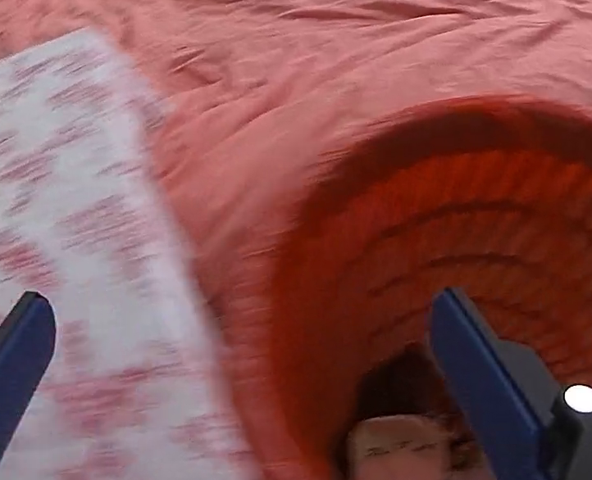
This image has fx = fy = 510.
what depth is the salmon cover seen at 330,25 at
[mm] Answer in JSON. Answer: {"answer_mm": 938}
How far away from the viewer does the surface at 266,423 sit in mm? Answer in JSON. Answer: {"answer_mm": 170}
Depth check: which is nearer the camera, the pale pink wrapper seen at 412,476 or the surface at 239,102? Answer in JSON. Answer: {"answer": "pale pink wrapper seen at 412,476"}
distance from camera to the surface at 83,196 in mm? Answer in JSON. Answer: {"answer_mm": 248}
From the camera's viewpoint, is the surface at 92,365 closer in than the surface at 487,247? Answer in JSON. Answer: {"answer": true}
